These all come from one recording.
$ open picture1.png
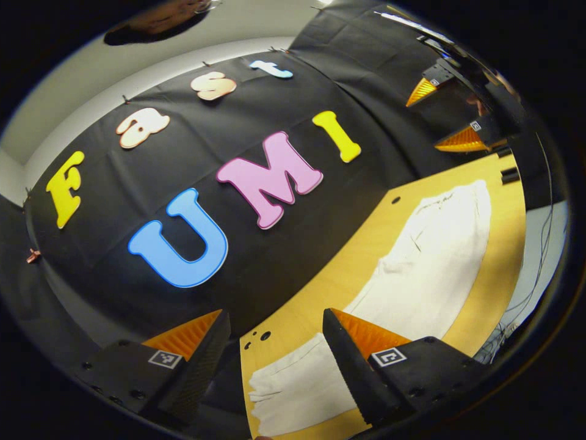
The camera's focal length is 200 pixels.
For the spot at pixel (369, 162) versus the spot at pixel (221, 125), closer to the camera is the spot at pixel (221, 125).
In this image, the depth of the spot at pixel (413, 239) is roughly 544 millimeters.
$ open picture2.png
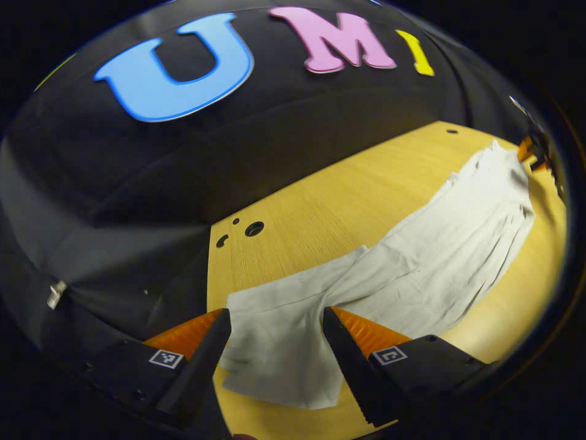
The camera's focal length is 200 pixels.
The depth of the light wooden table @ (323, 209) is 464 millimeters.
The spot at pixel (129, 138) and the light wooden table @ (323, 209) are 515 millimeters apart.
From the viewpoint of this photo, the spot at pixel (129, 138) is 292 millimeters away.
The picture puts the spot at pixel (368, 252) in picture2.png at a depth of 300 millimeters.
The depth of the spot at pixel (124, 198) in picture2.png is 385 millimeters.
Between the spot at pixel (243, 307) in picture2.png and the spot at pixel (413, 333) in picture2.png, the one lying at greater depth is the spot at pixel (243, 307) in picture2.png.
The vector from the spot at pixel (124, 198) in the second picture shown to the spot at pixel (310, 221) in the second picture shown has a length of 508 millimeters.
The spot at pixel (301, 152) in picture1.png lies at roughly 819 millimeters from the camera.
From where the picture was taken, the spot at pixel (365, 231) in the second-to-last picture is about 913 millimeters away.
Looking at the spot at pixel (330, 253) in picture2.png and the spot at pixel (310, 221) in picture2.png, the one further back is the spot at pixel (310, 221) in picture2.png.
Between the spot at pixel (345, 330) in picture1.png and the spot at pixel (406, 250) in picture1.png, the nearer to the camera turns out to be the spot at pixel (345, 330) in picture1.png.
